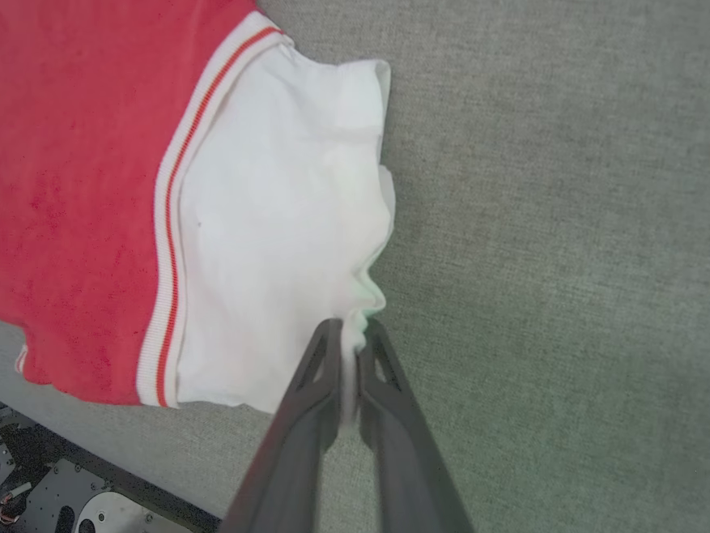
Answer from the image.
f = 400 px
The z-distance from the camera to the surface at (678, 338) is 12.1cm.
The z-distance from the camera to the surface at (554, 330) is 13.1cm.
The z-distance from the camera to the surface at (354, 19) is 14.9cm.
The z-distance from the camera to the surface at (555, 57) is 13.2cm.
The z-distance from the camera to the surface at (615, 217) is 12.5cm.
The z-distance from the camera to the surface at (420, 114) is 14.1cm.
